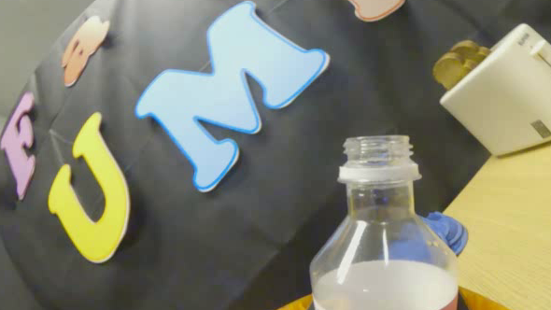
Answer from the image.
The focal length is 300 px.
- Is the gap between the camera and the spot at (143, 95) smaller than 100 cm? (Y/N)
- Y.
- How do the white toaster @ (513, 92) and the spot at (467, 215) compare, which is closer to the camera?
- Should be the white toaster @ (513, 92).
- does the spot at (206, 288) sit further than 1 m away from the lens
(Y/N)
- N.
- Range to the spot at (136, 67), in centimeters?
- Looks like 66.9 cm.
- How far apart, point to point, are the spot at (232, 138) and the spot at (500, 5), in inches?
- Around 24.3 in.
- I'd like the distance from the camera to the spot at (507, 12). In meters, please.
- 0.387 m, roughly.
